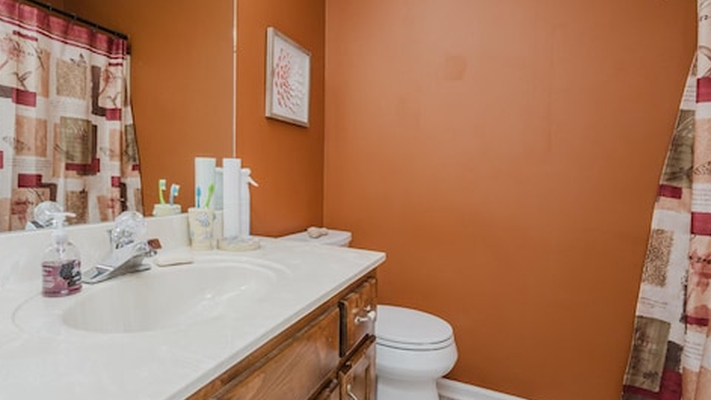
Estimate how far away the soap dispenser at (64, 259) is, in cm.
73.8
